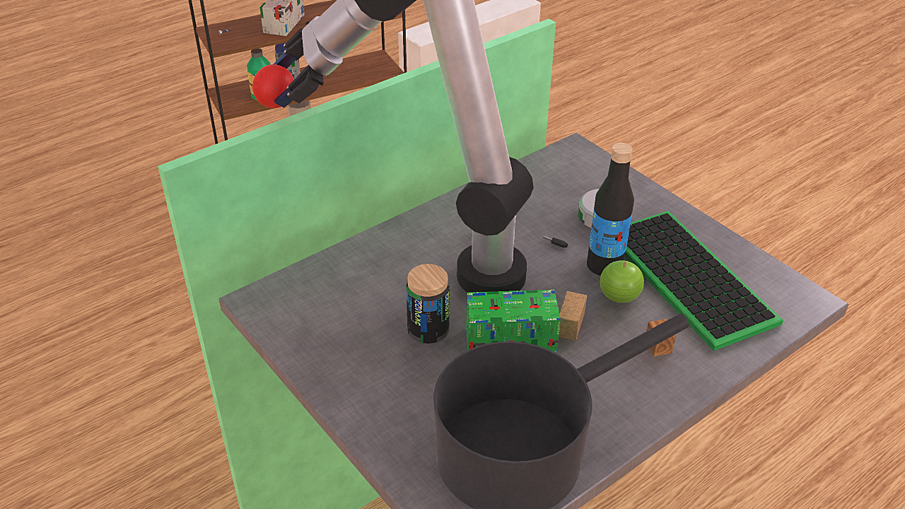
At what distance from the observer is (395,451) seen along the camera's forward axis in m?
1.262

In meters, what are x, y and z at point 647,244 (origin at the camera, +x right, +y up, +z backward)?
(0.326, 0.016, -1.568)

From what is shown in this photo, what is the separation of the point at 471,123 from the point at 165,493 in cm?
144.5

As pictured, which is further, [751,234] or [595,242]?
[751,234]

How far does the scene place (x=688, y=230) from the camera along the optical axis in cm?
160.2

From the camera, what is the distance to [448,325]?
55.75 inches

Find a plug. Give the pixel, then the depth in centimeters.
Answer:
(557, 242), 158.4 centimeters

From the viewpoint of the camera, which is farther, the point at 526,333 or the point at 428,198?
the point at 428,198

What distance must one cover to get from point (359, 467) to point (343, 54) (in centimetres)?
61.7

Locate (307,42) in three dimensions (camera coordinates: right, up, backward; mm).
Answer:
(-221, 322, -1430)

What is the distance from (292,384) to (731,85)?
293.3 cm

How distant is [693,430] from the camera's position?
8.069ft

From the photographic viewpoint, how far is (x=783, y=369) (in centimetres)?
262.7

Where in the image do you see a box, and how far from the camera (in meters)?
(512, 318), 1.351 meters

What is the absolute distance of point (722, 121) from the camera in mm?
3598

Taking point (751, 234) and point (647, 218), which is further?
point (751, 234)

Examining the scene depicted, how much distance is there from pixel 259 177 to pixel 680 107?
8.192 feet

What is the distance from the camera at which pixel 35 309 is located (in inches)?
109.71

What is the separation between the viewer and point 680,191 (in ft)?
10.671
